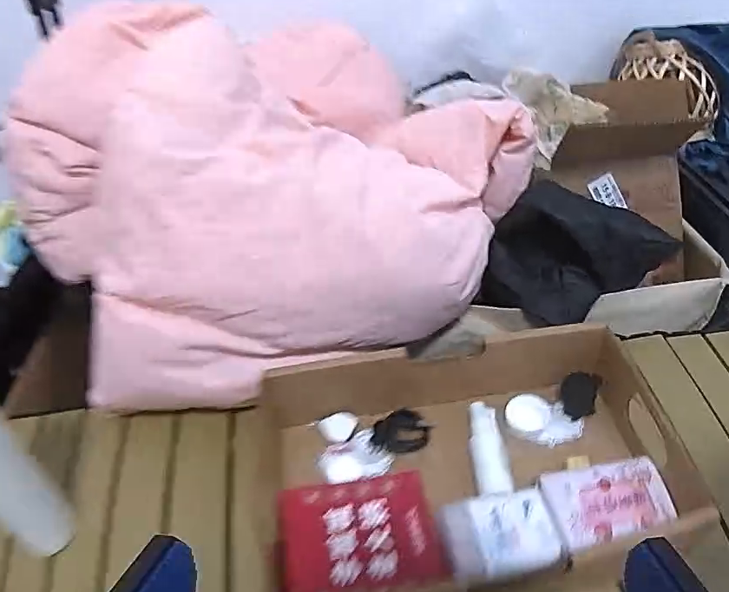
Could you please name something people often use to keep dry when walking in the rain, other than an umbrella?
A raincoat

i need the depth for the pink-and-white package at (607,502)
about 0.344 meters

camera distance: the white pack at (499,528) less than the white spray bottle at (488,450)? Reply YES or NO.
YES

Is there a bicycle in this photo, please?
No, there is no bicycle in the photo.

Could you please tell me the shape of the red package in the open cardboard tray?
The red package is rectangular.

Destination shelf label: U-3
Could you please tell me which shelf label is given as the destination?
The destination shelf label is U-3.

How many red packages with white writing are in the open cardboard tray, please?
There is one red package with white writing.

